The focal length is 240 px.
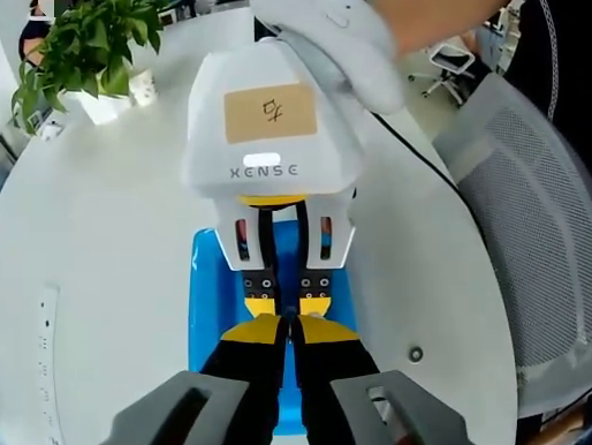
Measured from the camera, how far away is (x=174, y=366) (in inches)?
7.16

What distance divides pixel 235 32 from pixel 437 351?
1.009 metres

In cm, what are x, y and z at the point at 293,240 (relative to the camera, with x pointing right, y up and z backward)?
(-0.3, -1.6, -21.8)

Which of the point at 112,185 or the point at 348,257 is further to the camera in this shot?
the point at 112,185

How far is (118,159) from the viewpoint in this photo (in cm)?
32.6

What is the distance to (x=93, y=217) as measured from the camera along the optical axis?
267 millimetres

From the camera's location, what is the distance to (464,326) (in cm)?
19.3

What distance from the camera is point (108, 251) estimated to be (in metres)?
0.240

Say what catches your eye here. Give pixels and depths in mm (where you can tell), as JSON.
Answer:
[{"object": "container", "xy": [210, 309], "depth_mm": 192}, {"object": "mesh office chair", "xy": [560, 227]}]

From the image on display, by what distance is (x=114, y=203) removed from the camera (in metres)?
0.279

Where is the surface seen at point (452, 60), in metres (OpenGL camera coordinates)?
(1.242, 1.229, -1.291)

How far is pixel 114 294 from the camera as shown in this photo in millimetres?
214

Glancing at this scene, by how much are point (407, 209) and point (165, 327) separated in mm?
295

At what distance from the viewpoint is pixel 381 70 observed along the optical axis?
0.191 ft

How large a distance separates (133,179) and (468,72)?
2274 millimetres

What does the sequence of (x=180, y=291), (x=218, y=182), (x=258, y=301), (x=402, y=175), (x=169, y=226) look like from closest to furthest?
(x=218, y=182) < (x=258, y=301) < (x=180, y=291) < (x=169, y=226) < (x=402, y=175)

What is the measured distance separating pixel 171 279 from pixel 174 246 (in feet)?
0.130

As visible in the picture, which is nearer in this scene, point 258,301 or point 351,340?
point 351,340
